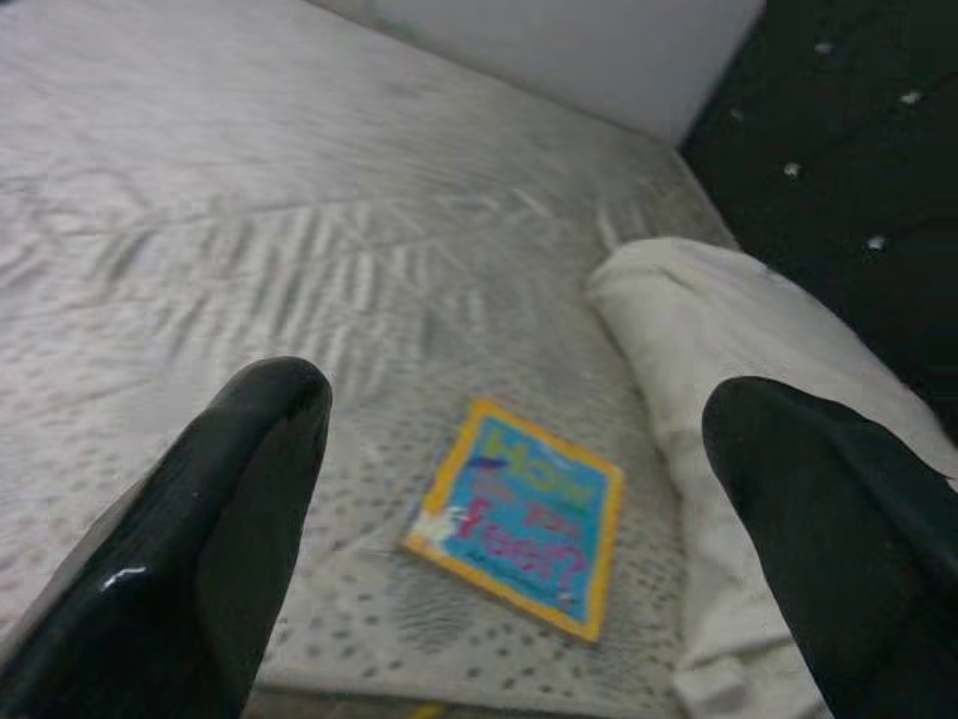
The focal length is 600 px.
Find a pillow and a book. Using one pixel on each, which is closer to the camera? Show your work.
Pillow: at (696, 313), depth ≈ 67.5 cm
Book: at (517, 517), depth ≈ 53.2 cm
Comparison: 53.2 < 67.5
Closer to the camera: book
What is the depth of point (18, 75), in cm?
73.4
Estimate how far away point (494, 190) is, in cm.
100.0
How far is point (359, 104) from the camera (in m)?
1.045
